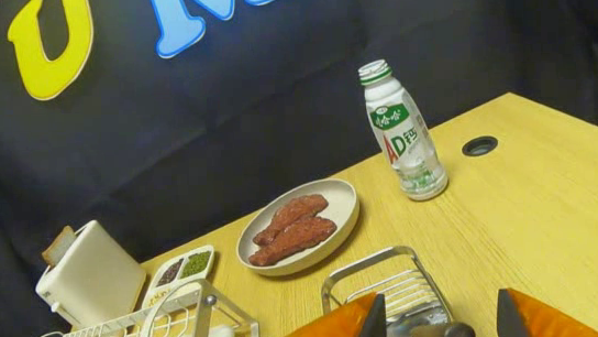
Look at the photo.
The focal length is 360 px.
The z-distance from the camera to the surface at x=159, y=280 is 60.6 cm.
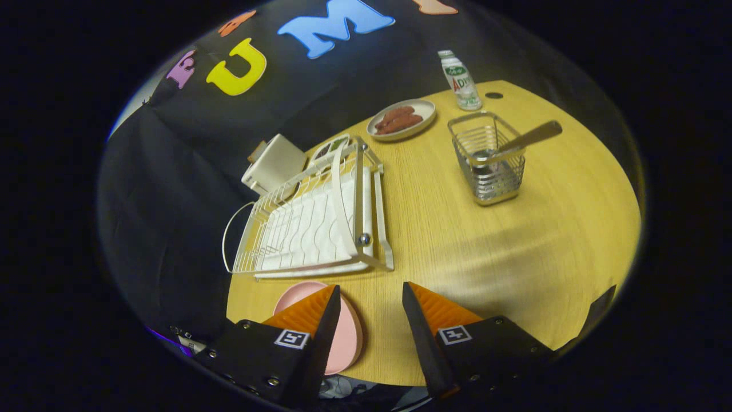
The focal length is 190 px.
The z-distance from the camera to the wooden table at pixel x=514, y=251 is 16.5 cm.
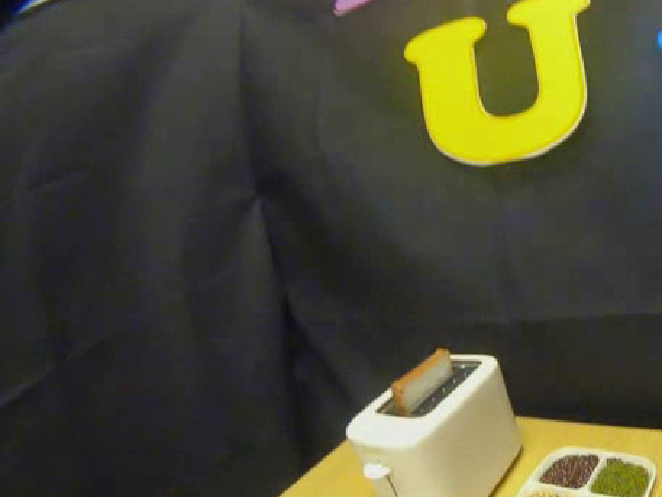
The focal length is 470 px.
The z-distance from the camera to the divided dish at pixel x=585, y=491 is 40.5 cm.
